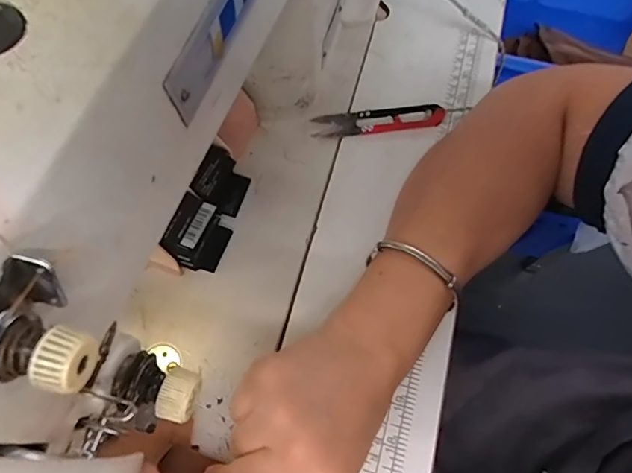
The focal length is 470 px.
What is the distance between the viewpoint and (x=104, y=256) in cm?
14.7

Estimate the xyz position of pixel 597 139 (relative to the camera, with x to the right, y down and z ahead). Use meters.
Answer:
(0.168, -0.058, 0.286)

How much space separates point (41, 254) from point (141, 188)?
0.139ft

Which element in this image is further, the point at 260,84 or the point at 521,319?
the point at 521,319

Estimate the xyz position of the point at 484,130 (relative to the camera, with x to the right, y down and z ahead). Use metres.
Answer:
(0.111, -0.070, 0.313)

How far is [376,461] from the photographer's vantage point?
11.51 inches

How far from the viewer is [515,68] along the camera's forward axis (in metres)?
0.504

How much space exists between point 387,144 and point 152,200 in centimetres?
24.8

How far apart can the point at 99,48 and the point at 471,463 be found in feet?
1.488

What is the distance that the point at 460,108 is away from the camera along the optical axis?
0.391 meters

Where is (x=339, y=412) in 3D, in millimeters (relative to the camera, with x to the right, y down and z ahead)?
(12, 89, 237)

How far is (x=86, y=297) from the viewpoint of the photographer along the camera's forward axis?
0.144 meters

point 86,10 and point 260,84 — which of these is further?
point 260,84

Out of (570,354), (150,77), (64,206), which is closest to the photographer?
(64,206)

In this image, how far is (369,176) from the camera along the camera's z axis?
14.26 inches

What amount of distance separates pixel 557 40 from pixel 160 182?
689mm

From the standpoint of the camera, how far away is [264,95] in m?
0.370

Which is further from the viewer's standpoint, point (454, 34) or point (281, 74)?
point (454, 34)

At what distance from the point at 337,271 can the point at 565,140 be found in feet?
0.552

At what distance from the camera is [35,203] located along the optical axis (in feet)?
0.390

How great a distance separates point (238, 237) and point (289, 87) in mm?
123

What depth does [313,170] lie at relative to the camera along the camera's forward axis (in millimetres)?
370

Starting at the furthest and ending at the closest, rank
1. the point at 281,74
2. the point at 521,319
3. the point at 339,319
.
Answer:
the point at 521,319
the point at 281,74
the point at 339,319
